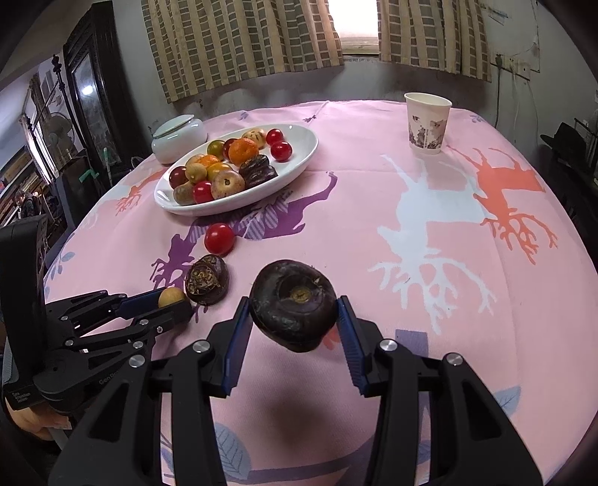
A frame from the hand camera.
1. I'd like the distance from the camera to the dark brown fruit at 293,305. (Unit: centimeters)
10.6
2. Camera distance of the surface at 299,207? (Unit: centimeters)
24.6
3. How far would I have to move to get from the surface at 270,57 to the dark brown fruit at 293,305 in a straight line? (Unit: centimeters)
91.5
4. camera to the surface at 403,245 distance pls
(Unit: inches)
7.3
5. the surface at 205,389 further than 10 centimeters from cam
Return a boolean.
false
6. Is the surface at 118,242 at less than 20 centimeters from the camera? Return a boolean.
false
